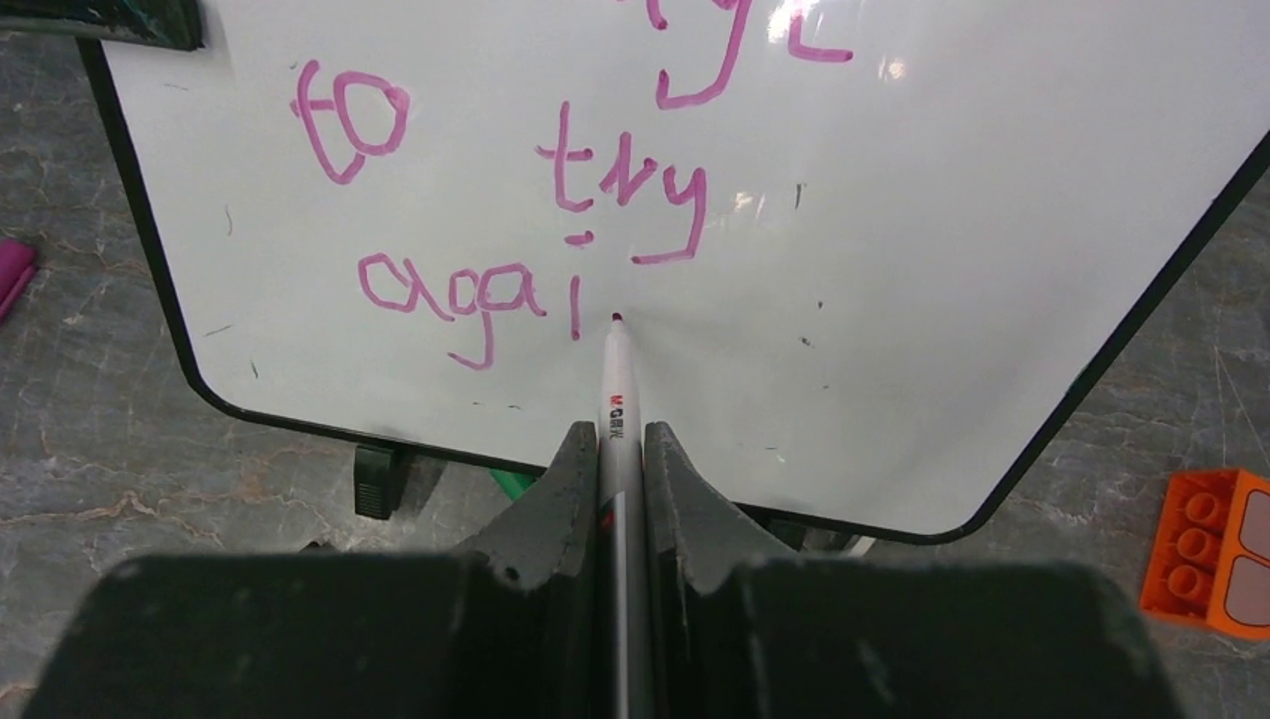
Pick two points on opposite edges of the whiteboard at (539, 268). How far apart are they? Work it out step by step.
Real size ~ 29.3 cm
Edges: (166, 268), (1159, 268)
Apparent size = 1159 - 166 = 993 px
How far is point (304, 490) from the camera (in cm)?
25.7
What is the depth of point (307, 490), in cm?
25.7
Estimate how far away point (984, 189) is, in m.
0.17
